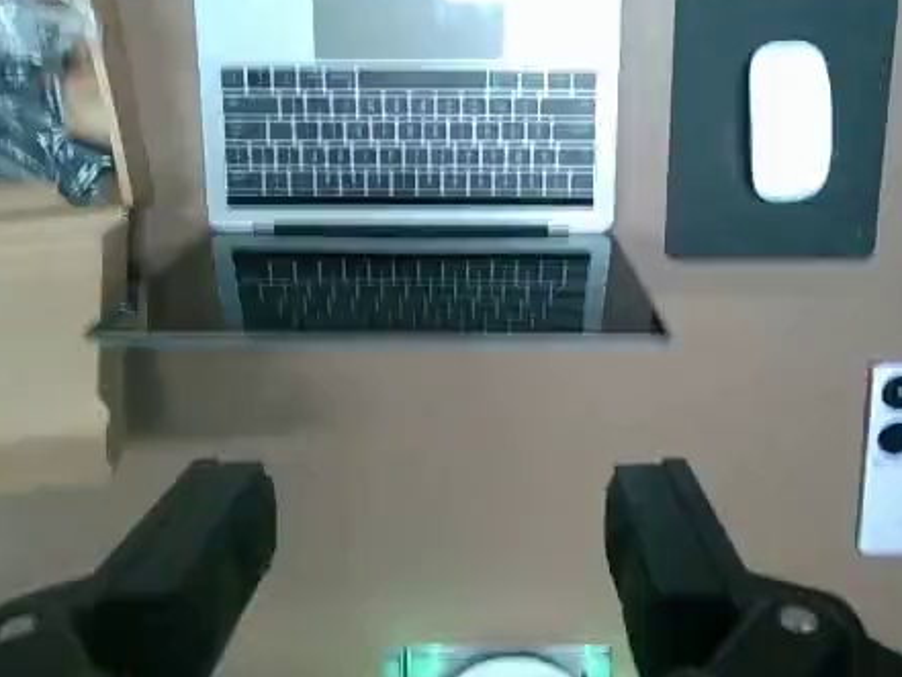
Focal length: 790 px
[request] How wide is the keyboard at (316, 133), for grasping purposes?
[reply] 9.8cm.
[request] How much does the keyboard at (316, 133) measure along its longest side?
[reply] 27.2cm.
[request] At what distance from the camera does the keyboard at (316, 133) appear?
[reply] 58.4cm.
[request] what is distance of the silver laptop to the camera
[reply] 57.8cm.
